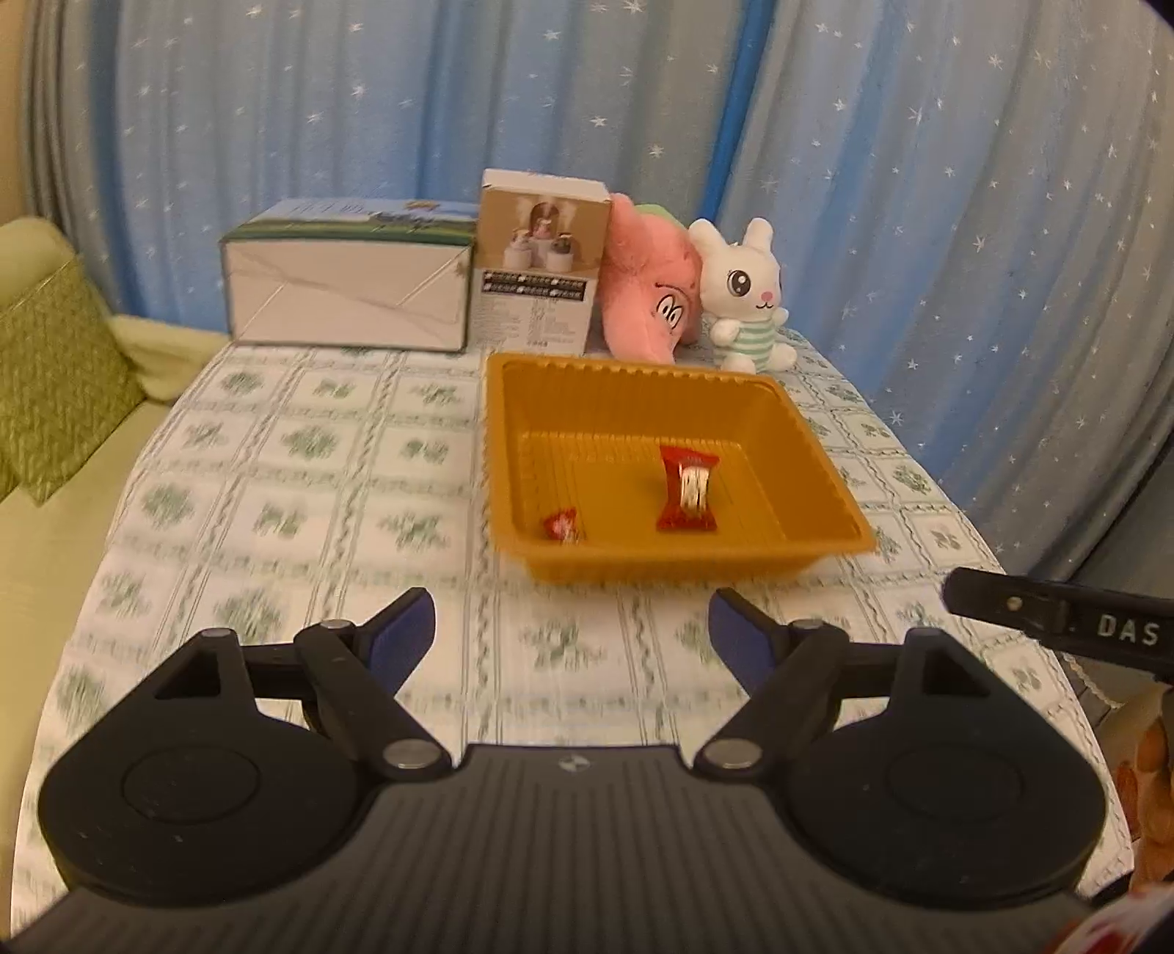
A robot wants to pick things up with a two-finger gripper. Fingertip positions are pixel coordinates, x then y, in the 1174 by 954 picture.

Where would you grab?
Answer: [[467, 454], [519, 454]]

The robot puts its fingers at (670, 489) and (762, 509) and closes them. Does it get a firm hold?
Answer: No

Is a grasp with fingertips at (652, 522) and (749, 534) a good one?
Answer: No

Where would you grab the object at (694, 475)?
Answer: [[634, 487], [727, 495]]

